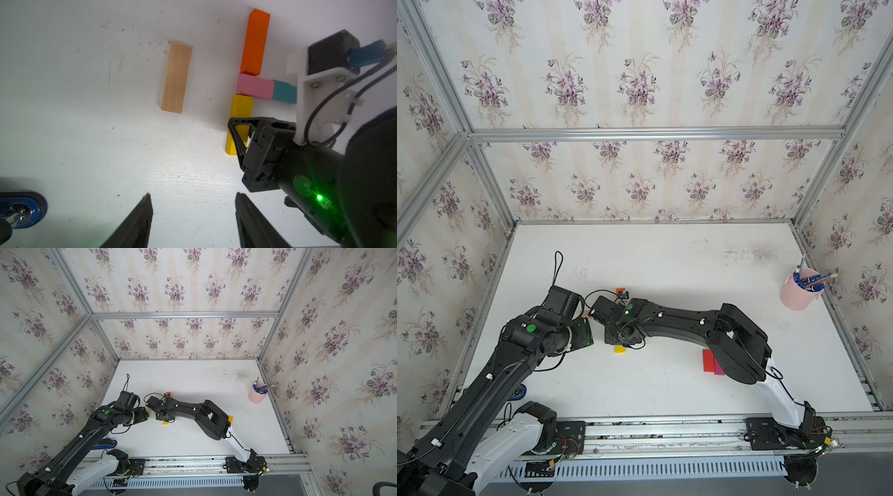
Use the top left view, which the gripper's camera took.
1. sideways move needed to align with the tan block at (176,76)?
left by 0.029 m
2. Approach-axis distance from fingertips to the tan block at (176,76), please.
0.137 m
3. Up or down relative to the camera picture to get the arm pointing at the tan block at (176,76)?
up
